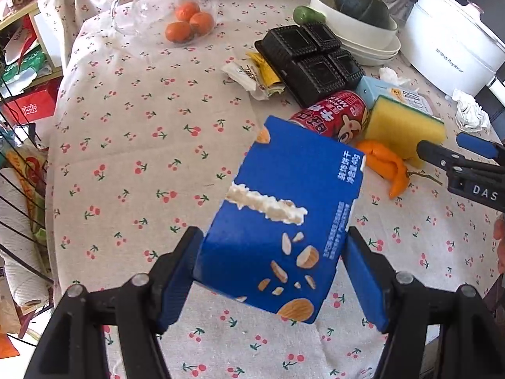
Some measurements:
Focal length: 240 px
Input: What depth would a depth sensor at the camera report for the sponge seen at (396, 124)?
Output: 0.220 m.
Input: What depth would a depth sensor at the camera report for the white electric pot seen at (446, 41)?
Output: 0.293 m.
Input: What depth would a depth sensor at the camera report for the dark squash seen at (352, 0)?
Output: 0.287 m.
Input: What depth would a depth sensor at the camera report for the blue biscuit box seen at (273, 242)?
Output: 0.100 m.
